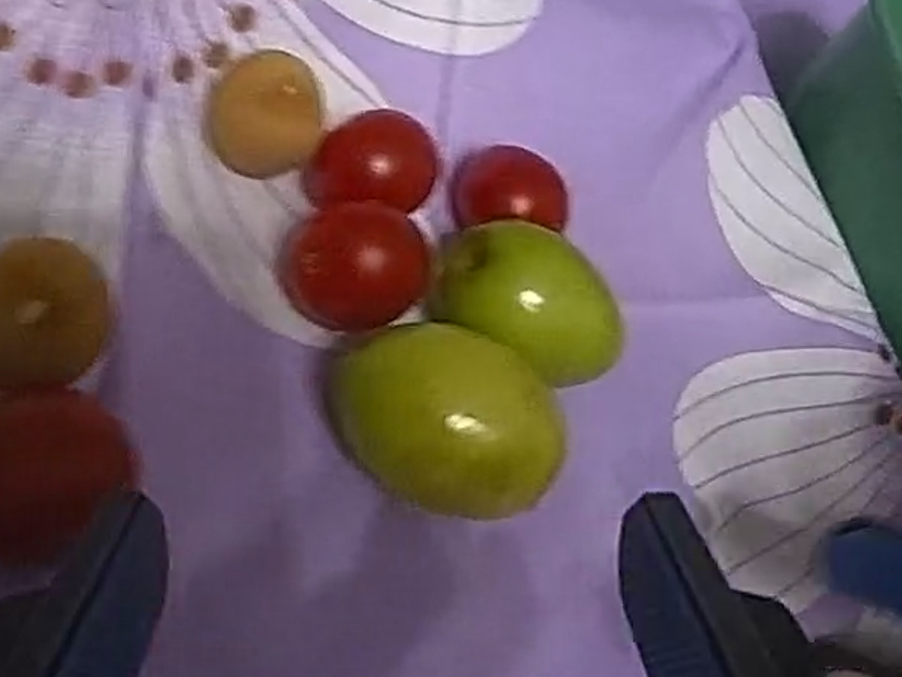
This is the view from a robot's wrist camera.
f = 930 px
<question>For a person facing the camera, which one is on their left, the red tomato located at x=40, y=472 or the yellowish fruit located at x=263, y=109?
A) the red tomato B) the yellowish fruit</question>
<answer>B)</answer>
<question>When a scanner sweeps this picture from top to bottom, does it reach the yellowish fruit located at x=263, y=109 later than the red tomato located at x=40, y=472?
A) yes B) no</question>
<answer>B)</answer>
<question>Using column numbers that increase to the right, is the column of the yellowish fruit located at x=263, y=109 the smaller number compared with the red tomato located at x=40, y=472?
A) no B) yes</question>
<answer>A)</answer>
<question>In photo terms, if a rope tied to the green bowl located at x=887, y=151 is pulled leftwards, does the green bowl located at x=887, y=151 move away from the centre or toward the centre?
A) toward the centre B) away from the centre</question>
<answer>A)</answer>
